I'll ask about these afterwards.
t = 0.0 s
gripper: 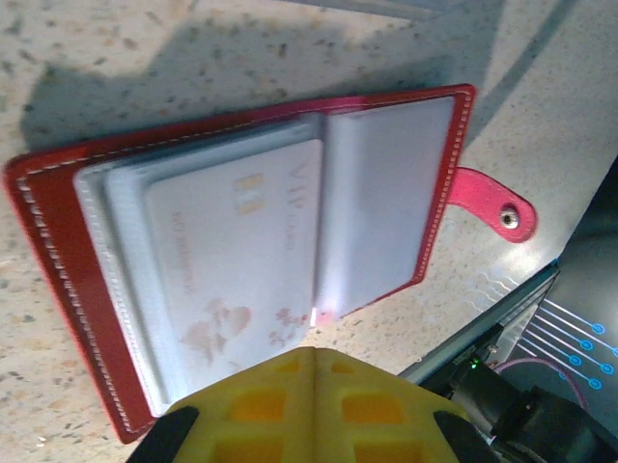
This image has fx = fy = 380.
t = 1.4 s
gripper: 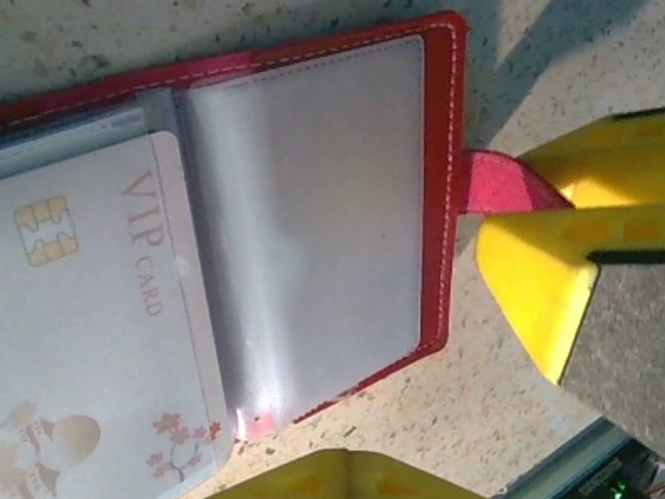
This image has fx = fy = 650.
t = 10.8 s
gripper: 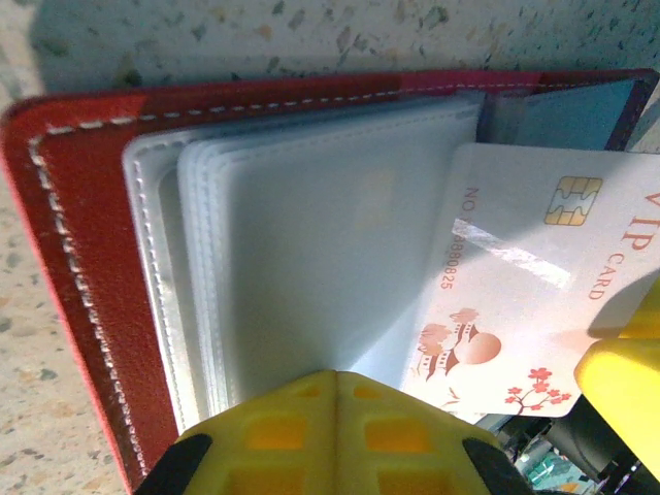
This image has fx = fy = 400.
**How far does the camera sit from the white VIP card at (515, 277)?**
9.5 cm.

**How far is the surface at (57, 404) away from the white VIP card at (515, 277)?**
9.6 cm.

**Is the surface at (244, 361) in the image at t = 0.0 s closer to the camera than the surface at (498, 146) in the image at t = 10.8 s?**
Nope.

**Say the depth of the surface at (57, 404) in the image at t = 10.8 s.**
6.7 cm.

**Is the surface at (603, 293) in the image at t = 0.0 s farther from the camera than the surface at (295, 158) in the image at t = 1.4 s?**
Yep.

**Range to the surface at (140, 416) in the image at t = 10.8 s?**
6.8 cm.

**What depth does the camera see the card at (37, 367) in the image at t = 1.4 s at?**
12.0 cm.

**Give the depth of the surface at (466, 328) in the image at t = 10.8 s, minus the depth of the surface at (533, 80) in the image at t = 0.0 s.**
-11.3 cm.

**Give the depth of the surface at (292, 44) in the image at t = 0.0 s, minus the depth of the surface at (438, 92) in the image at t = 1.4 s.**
-5.9 cm.

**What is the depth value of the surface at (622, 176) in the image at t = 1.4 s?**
17.5 cm.

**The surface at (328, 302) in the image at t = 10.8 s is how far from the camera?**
7.7 cm.

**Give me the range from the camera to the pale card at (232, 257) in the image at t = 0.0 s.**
11.1 cm.

